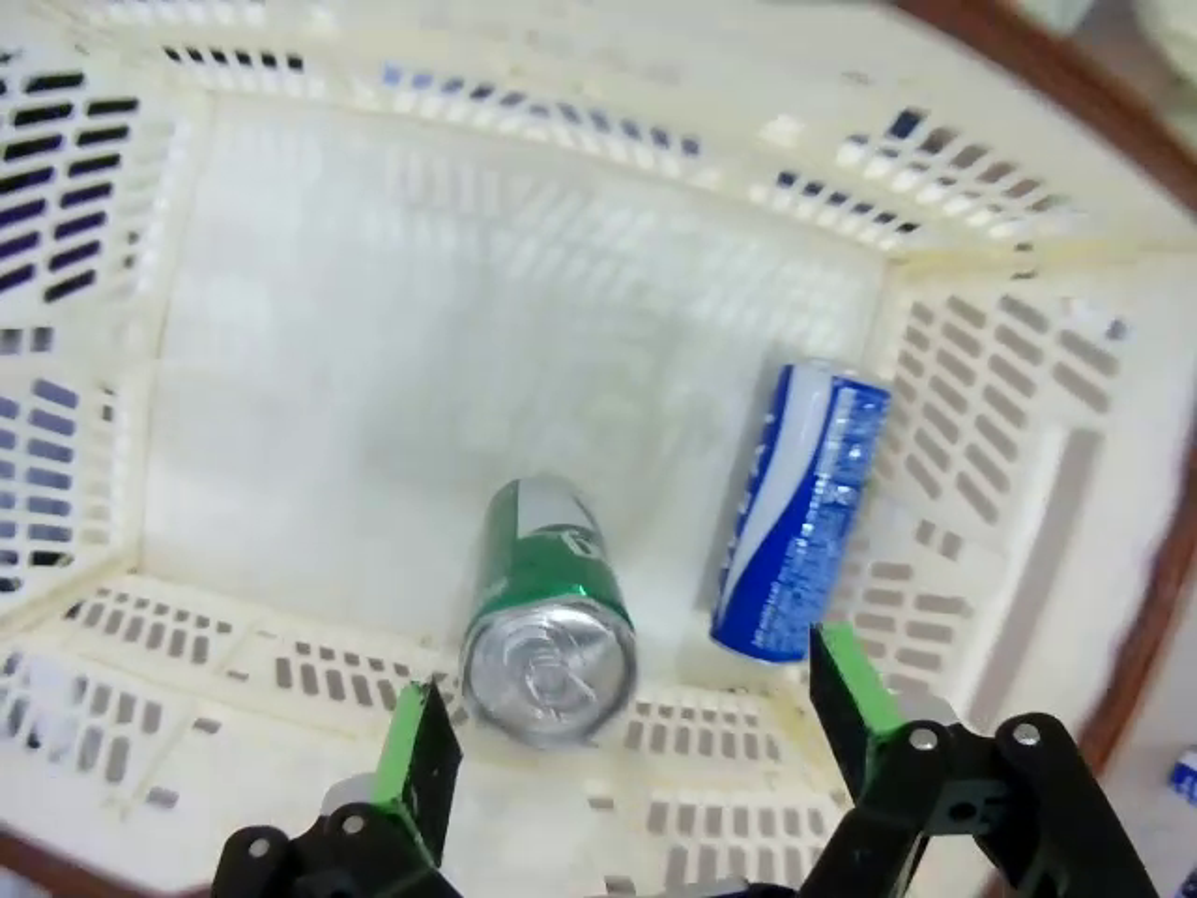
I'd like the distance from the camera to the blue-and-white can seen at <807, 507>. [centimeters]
27.8 cm
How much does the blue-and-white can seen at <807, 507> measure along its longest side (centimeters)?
13.0 cm
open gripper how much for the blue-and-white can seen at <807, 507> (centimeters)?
5.0 cm
